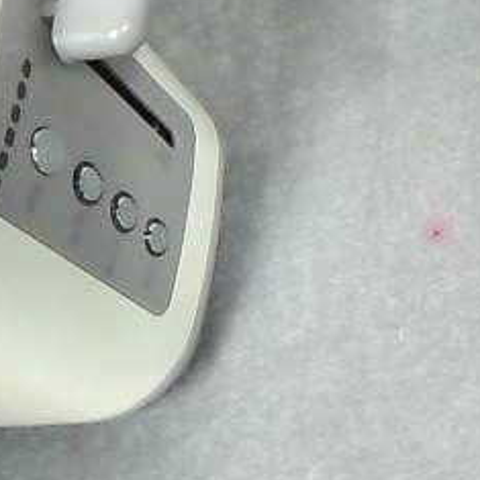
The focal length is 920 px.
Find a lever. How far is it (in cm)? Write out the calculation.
Position in the image: (101, 15)
Endpoints: (54, 16), (146, 16)
Span in pixels = 146 − 54 = 92 px
True span ≈ 2.8 cm
Depth = focal length × true span ÷ span in pixels = 920 × 2.8 ÷ 92 = 28.0 cm
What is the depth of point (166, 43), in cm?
43.8
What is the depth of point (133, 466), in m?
0.376
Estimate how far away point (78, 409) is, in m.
0.350
